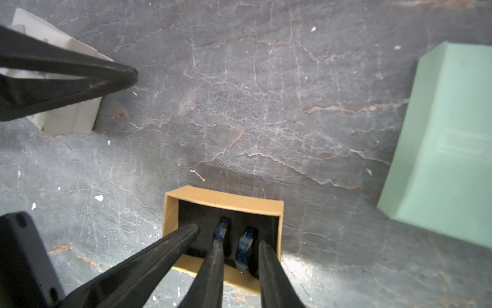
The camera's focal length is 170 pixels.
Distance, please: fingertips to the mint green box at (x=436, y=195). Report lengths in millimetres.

~97 mm

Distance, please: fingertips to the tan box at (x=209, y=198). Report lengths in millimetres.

~38 mm

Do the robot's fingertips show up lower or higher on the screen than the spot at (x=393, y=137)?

lower

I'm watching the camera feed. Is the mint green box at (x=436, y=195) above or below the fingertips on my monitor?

above

